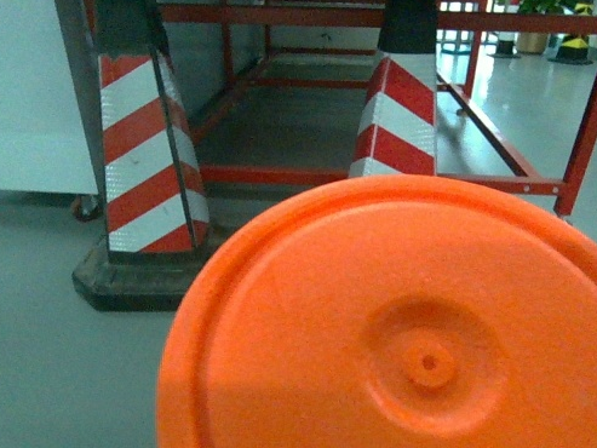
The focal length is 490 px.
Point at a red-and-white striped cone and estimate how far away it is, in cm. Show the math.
Pixel: (150, 254)
Edge pixels: (137, 309), (159, 14)
Span in pixels = sqrt((159 - 137)**2 + (309 - 14)**2) = 296 px
Physical span ~ 59.4 cm
Depth = focal length * physical span / span in pixels = 490 * 59.4 / 296 = 98.3 cm
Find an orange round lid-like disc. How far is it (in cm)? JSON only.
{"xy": [409, 360], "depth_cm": 8.0}
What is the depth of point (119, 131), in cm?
95.2
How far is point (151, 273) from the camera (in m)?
1.068
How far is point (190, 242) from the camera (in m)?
1.067
